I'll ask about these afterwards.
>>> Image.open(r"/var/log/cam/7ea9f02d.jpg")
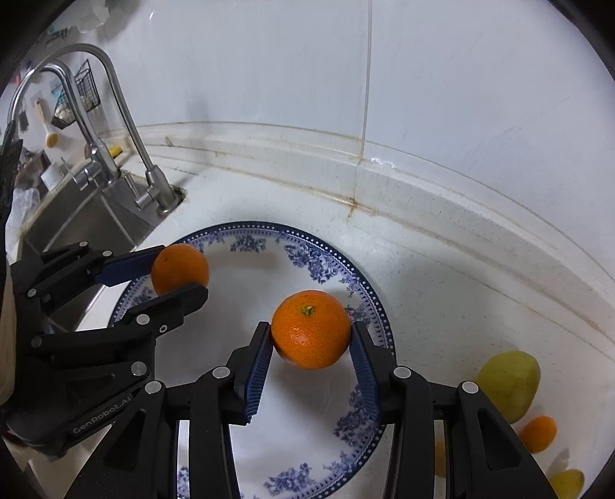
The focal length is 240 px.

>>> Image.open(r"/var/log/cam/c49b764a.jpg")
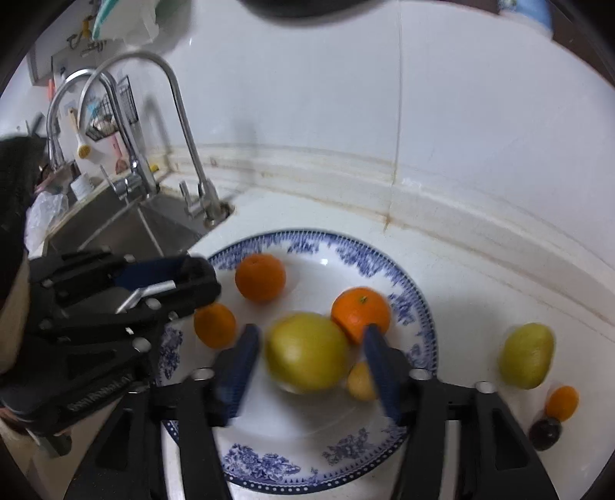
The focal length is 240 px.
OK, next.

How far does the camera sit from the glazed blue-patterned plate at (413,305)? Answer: ~6.5 in.
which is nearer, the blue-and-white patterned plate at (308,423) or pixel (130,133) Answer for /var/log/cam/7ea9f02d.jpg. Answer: The blue-and-white patterned plate at (308,423).
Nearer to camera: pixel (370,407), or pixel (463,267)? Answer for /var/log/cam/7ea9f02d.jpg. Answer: Pixel (370,407).
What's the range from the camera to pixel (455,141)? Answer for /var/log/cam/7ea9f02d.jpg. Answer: ~5.4 in.
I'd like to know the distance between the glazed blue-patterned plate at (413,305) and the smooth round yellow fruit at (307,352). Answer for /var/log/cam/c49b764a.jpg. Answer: ~4.0 in.
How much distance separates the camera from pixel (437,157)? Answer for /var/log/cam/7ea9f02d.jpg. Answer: ~6.1 in.
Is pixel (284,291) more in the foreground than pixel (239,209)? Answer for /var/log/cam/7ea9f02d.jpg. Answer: Yep.
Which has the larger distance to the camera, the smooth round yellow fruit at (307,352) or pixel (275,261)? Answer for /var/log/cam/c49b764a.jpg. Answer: Pixel (275,261).
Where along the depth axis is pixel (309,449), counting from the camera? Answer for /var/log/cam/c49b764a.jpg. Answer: ~4.3 in.
